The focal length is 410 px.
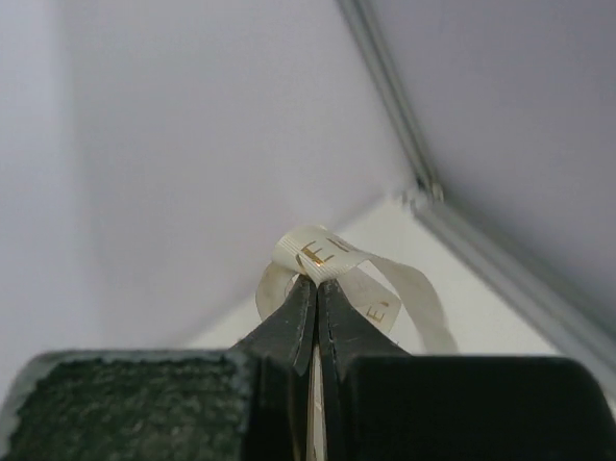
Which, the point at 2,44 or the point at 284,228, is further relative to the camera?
the point at 284,228

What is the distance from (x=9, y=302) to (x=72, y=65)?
390mm

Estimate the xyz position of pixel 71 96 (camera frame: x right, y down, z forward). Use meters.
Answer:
(-0.308, -0.175, 0.537)

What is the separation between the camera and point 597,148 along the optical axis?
1.125 ft

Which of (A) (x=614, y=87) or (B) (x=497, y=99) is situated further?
(B) (x=497, y=99)

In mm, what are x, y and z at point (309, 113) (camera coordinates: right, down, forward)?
(2, -189, 664)

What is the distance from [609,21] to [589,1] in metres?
0.019

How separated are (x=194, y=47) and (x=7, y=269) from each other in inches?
17.10

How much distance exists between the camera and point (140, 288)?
720mm

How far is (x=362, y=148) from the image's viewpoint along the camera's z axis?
729 millimetres

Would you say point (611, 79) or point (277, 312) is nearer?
point (277, 312)

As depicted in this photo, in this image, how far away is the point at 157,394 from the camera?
1.24 inches

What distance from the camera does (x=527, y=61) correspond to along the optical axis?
358mm

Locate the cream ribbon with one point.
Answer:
(316, 256)

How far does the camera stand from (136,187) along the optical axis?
2.056 feet

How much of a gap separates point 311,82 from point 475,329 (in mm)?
439

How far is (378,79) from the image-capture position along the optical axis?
0.667m

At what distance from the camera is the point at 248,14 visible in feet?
1.841
